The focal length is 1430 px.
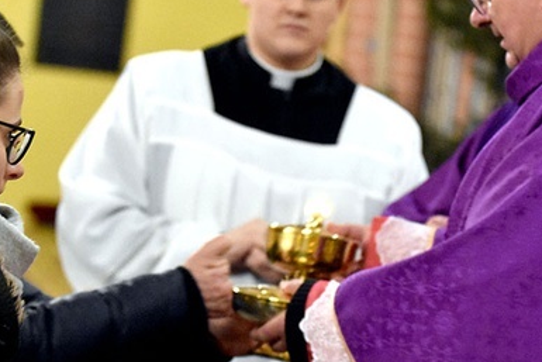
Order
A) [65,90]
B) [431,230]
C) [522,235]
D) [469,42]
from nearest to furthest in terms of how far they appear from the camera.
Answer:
[522,235] → [431,230] → [469,42] → [65,90]

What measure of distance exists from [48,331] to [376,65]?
5053mm

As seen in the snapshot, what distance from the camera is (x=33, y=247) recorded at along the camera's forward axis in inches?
80.2

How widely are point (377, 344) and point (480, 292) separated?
21 cm

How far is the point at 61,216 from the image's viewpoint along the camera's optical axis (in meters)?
3.94

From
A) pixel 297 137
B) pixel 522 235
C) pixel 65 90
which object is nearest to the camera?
pixel 522 235

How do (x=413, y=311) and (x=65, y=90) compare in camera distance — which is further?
(x=65, y=90)

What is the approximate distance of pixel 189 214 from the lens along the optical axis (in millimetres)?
3906

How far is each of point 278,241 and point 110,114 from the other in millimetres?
953

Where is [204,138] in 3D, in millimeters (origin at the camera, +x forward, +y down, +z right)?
(3969, -118, -184)

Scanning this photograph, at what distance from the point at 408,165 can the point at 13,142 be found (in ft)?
7.19

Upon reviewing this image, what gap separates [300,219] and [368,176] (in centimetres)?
23

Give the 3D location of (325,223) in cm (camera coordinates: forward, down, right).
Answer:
(358, 11, 14)

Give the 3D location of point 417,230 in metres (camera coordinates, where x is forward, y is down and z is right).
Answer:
(3.28, 0.11, 0.34)

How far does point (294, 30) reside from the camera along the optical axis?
4047mm

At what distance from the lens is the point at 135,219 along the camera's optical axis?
3.81 meters

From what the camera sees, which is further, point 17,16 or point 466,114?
point 17,16

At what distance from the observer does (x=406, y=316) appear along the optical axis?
2545mm

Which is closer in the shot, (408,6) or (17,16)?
(408,6)

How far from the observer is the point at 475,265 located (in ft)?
8.24

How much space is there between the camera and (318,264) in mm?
3177

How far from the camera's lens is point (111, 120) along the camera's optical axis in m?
3.93

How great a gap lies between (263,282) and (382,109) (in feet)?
2.62
